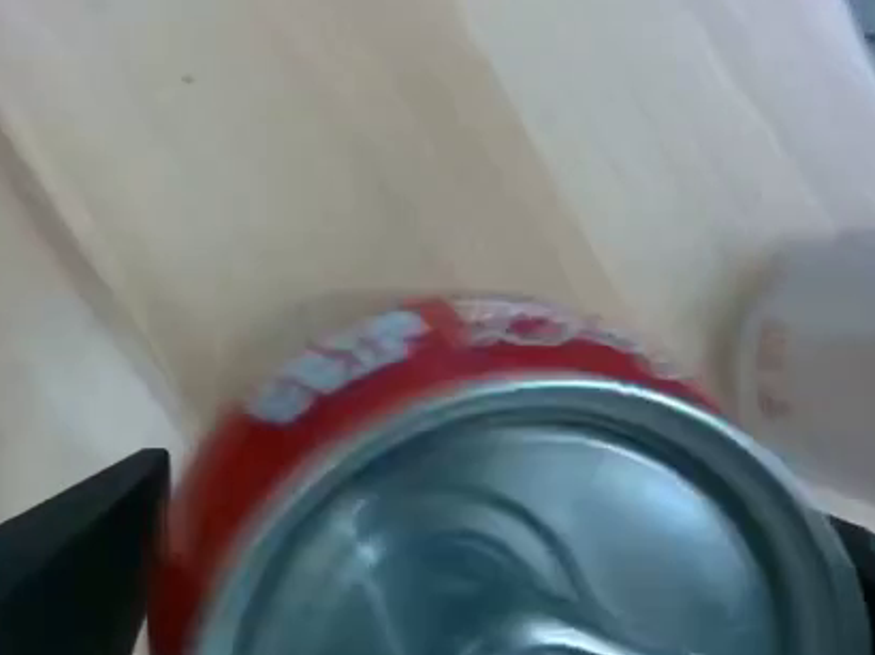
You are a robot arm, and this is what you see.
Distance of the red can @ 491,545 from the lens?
0.072 m
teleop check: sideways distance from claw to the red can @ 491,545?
right by 0.004 m
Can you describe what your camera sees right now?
A red can with a silver metal lid and whitish lettering is close to the camera, between dark gripper fingers at the left and right edges. Beneath it is a pale, wood-like surface. A blurry whitish object with faint reddish markings sits off to the right.
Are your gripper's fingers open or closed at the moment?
Open, with the can between them.
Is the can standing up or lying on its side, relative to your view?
It looks upright, as I'm looking down onto its round metal end.
